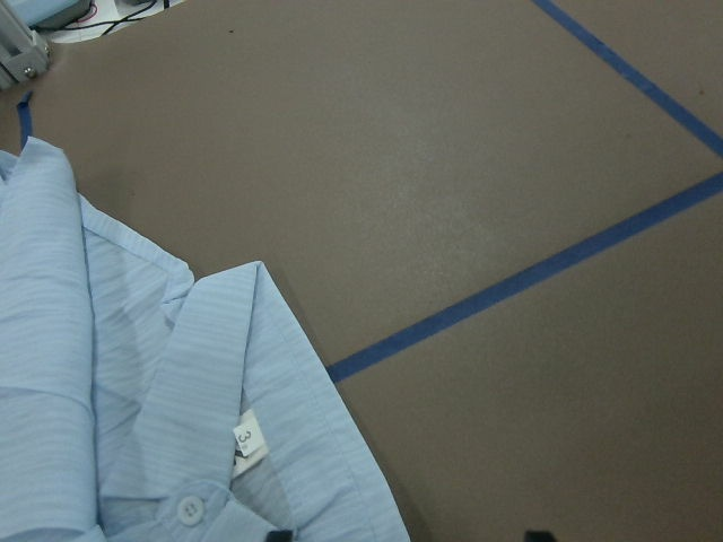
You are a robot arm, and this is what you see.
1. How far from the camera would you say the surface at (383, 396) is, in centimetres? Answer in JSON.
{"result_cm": 25.4}
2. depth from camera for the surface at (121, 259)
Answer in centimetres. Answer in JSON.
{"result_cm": 33.5}
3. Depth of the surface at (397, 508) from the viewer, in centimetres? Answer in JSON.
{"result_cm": 22.2}
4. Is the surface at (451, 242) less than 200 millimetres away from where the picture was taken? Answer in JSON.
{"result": false}
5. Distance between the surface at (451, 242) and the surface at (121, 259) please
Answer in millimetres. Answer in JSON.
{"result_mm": 209}
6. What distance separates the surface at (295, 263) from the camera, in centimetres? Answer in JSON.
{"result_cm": 30.7}
